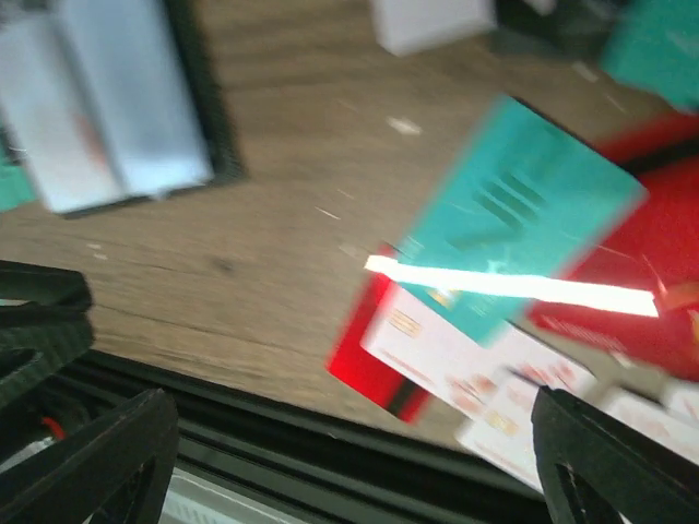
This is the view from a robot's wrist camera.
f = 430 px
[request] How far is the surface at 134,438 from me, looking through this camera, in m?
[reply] 0.078 meters
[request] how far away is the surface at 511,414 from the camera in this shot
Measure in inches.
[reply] 7.4 inches
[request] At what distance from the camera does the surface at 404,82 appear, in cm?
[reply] 15.6 centimeters
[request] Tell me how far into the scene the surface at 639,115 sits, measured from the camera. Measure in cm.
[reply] 12.9 centimeters
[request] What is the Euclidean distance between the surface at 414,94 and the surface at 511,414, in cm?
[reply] 14.2 centimeters
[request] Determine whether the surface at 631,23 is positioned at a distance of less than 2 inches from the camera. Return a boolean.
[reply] False
